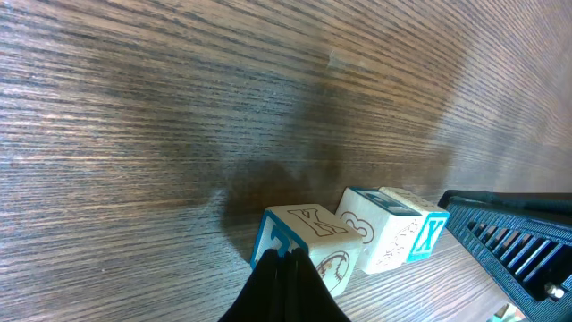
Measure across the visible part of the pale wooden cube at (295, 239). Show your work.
Real size: about 4.0 cm
Edges: (260, 227), (355, 260)
Apparent size = sqrt((355 - 260)^2 + (260 - 227)^2) = 101 px
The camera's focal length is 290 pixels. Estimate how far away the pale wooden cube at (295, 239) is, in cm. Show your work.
Distance from the camera = focal length * real size / apparent size = 290 * 4.0 / 101 = 11.5 cm
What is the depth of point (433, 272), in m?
0.280
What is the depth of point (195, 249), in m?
0.107
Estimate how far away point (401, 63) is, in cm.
13.5
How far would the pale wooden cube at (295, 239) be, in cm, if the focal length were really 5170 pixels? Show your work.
Distance from the camera = focal length * real size / apparent size = 5170 * 4.0 / 101 = 204.8 cm
